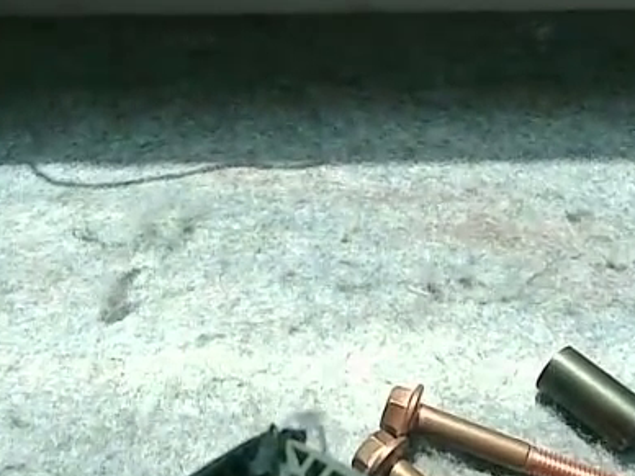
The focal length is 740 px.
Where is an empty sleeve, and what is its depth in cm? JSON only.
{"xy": [599, 398], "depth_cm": 23.0}
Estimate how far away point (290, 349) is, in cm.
26.2
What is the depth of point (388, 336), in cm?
26.6
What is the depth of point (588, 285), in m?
0.281
